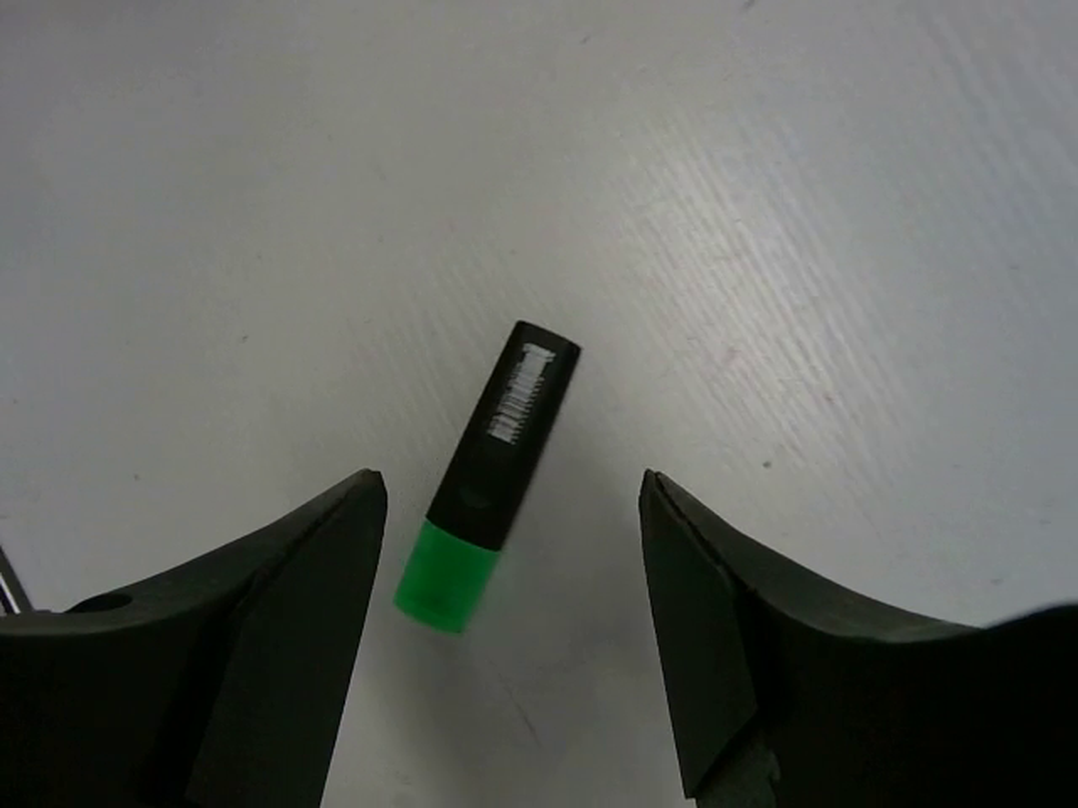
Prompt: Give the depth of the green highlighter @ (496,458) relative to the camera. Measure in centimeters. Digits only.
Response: 21

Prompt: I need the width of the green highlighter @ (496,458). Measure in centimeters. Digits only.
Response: 3

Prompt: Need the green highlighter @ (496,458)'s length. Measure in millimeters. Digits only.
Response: 105

